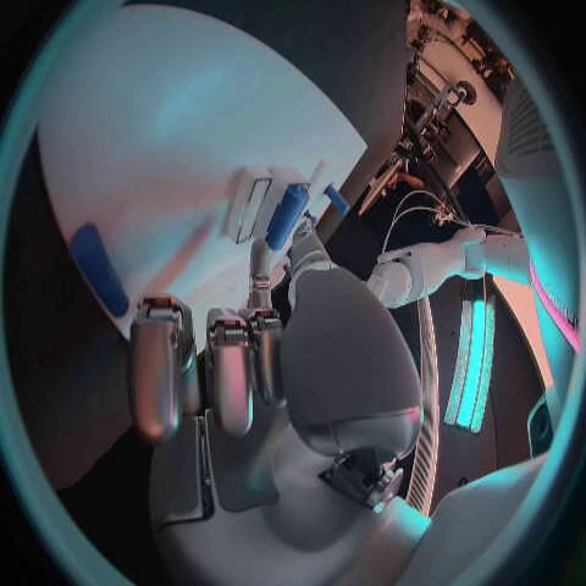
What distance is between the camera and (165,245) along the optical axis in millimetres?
89

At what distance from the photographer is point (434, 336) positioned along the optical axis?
1.828 meters

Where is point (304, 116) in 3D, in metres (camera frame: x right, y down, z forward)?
(0.012, -0.110, 0.101)

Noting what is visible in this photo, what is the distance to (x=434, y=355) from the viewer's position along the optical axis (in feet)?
5.431

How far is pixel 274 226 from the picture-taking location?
0.499ft

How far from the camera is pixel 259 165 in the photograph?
109 millimetres

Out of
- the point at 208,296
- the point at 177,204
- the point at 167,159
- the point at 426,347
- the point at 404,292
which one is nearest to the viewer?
the point at 167,159

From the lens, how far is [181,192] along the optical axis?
7.5cm

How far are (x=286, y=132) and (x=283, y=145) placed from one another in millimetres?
10

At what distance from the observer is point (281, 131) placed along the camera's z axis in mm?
98

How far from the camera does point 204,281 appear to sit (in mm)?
154

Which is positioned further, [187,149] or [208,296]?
[208,296]

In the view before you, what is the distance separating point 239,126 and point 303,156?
84mm

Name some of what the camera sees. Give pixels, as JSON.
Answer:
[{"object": "blue bar", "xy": [98, 270]}]

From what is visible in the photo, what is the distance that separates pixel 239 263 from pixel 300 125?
136 millimetres

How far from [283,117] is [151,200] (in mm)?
93

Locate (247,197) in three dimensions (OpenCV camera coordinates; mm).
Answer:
(-31, -56, 113)

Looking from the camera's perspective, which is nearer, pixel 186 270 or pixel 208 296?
pixel 186 270
